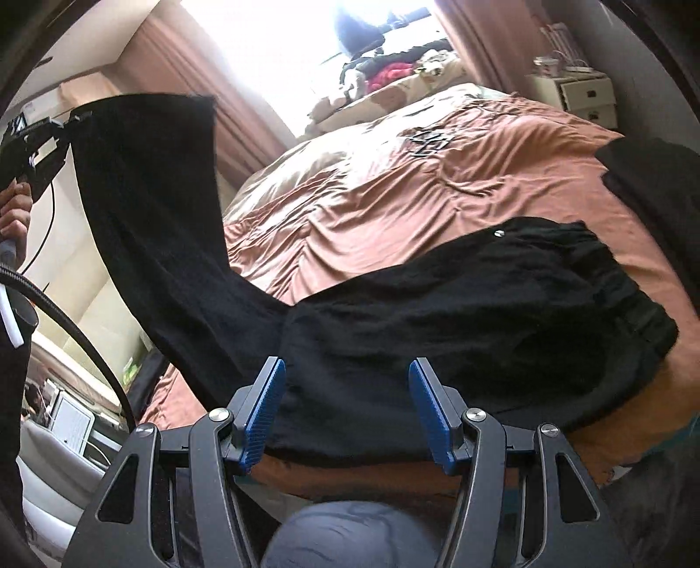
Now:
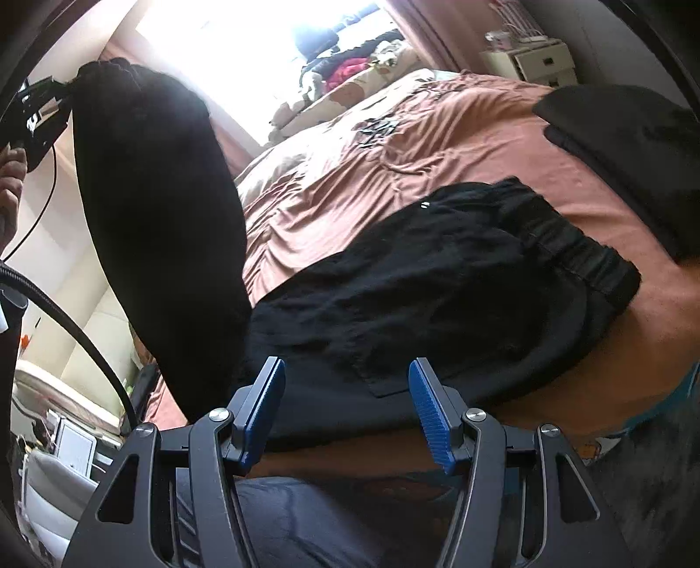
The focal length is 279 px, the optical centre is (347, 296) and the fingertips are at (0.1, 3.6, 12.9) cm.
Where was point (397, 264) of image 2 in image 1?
[471, 289]
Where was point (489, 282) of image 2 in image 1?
[564, 321]
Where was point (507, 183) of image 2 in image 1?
[578, 227]
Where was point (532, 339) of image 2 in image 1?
[595, 378]
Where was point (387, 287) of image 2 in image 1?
[465, 311]
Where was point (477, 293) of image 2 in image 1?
[553, 330]
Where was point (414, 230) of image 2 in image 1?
[489, 257]
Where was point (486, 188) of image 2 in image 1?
[559, 229]
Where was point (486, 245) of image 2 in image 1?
[562, 286]
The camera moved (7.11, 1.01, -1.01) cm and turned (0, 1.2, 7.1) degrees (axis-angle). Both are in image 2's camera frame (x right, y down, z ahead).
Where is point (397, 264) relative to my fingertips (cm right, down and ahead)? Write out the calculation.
Same point in image 1: (471, 289)
Lens distortion: too large to triangulate
Estimated depth ≈ 28.5 cm
Right of the camera ≈ 5.2 cm
Down from the camera ≈ -3.4 cm
From the fingertips = (right, down, depth) - fingertips = (5.2, -3.4, 28.5) - (0.1, 3.6, 12.9) = (5.1, -7.0, 15.6) cm
Between the fingers? no
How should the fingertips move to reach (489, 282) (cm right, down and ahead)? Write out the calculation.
Same point in image 1: (564, 321)
Lens distortion: too large to triangulate
Estimated depth ≈ 20.0 cm
Right of the camera ≈ 11.2 cm
Down from the camera ≈ -1.1 cm
From the fingertips = (right, down, depth) - fingertips = (11.2, -1.1, 20.0) - (0.1, 3.6, 12.9) = (11.1, -4.7, 7.1) cm
Between the fingers? no
